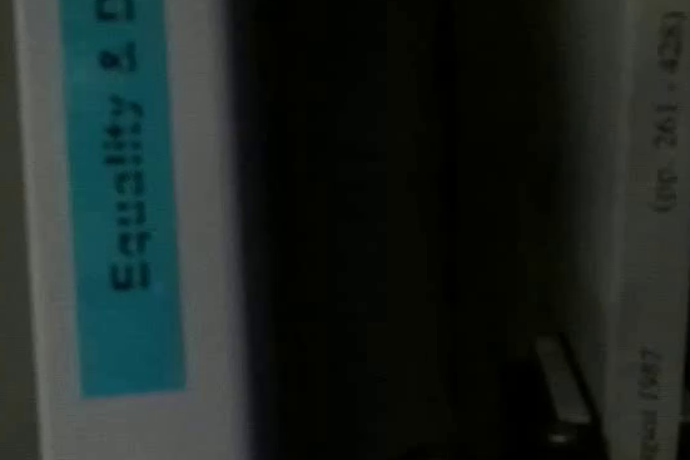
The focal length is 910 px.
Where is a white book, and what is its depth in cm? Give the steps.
Position in the image: (132, 187)
Edges: (32, 292), (243, 280)
Size in the image = √((243 − 32)² + (292 − 280)²) = 211 px
True size ≈ 2.3 cm
Distance from the camera = focal length × true size / size in the image = 910 × 2.3 / 211 = 9.9 cm
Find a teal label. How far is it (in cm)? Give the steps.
Position in the image: (138, 302)
Edges: (66, 119), (168, 113)
Size in the image = √((168 − 66)² + (119 − 113)²) = 102 px
True size ≈ 1.1 cm
Distance from the camera = focal length × true size / size in the image = 910 × 1.1 / 102 = 9.8 cm
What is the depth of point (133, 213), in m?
0.102
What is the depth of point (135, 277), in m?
0.103
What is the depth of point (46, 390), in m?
0.101
